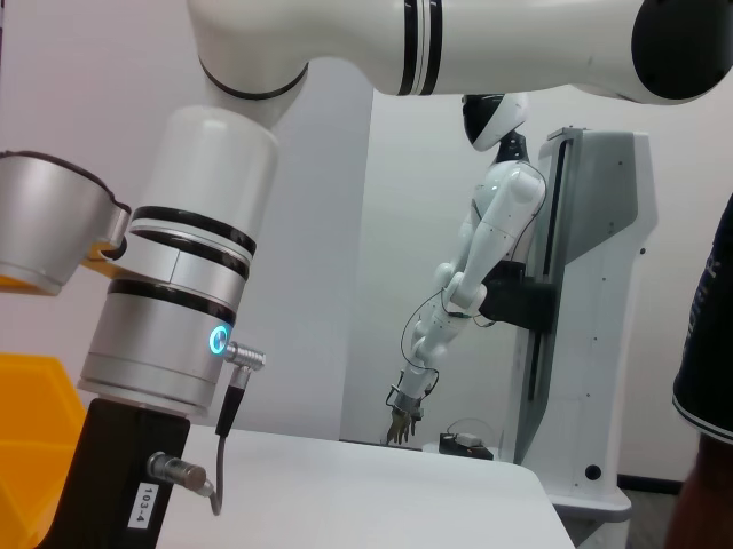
**Point (383, 148) is how far from the camera? Reply in plain English.**
From the viewpoint of this photo, point (383, 148) is 2.52 metres away.

**Find the depth of point (718, 114). Reply in plain English.**
The camera sees point (718, 114) at a depth of 2.57 metres.

**which is deeper point (478, 402) or point (537, 336)
Reply in plain English.**
Out of point (478, 402) and point (537, 336), the one further from the camera is point (478, 402).

**Check if point (478, 361) is closer to camera than point (559, 317). Return a boolean.**
false

**depth of point (17, 467)
Reply in plain English.**
The distance from the camera to point (17, 467) comes out to 0.48 metres.

